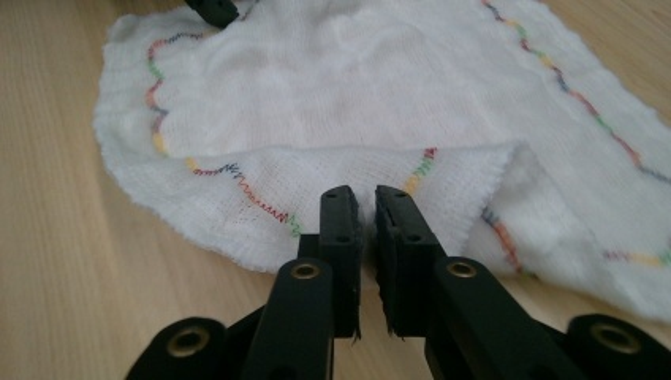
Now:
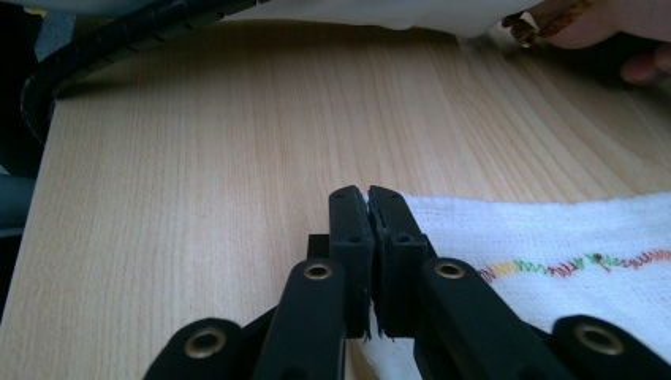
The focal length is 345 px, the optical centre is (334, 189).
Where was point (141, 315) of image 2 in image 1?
[22, 93]
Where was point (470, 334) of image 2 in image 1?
on the gripper
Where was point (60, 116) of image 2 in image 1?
out of view
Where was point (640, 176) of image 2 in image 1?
out of view
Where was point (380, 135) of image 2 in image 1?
out of view
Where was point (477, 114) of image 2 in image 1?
out of view
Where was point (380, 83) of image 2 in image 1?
out of view
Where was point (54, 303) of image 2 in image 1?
out of view
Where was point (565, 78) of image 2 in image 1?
out of view
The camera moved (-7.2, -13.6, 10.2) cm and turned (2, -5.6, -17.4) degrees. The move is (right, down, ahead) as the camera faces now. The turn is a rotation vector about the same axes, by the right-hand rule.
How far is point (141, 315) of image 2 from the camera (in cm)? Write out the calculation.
In image 1: (22, 93)
Lens distortion: small
With the camera's turn undone = (22, 93) rotated by (-2, 5.6, 17.4) degrees = (118, 36)
Parallax in y = 36 - 315 = -279 px
Pixels from centre = 36 - 189 = -153 px
Depth = (focal length × move down - pixels from centre × move ahead) / parallax = (345 × (-13.6) - (-153) × 10.2) / (-279) = (-4692 - (-1560.6)) / (-279) = -3131.4 / (-279) = 11.2 cm
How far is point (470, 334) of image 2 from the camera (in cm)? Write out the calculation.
In image 1: it moves with the camera, so can't triangulate
Depth ≈ 5.2 cm
